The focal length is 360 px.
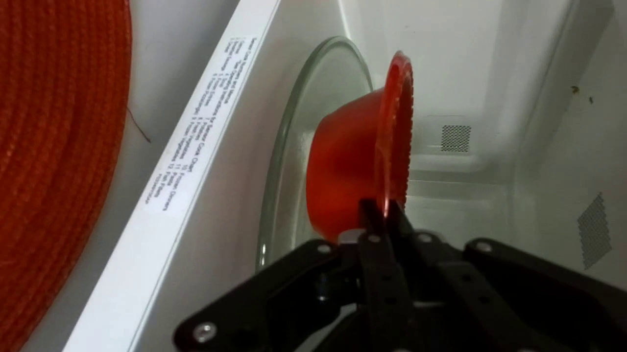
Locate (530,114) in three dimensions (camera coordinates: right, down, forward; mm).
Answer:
(259, -77, 434)

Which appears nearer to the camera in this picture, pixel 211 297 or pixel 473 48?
pixel 211 297

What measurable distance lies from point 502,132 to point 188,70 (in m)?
0.409

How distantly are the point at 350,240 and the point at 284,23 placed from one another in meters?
0.175

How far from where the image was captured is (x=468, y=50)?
1.298 feet

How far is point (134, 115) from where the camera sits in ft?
0.658

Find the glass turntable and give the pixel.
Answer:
[289, 210]

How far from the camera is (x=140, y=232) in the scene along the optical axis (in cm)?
16.4

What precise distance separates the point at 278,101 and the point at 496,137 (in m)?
0.367

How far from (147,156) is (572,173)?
392 mm

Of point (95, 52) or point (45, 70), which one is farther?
point (95, 52)

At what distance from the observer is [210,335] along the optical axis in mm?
84

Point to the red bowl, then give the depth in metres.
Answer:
[345,166], 0.185 metres

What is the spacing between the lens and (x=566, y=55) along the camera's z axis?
345mm

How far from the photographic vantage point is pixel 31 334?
15.4 cm

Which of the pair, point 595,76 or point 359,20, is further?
point 359,20

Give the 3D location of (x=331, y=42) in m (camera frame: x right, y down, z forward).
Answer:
(0.013, -0.108, 0.286)

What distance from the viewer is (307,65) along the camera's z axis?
243 millimetres

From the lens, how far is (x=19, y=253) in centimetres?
14.6
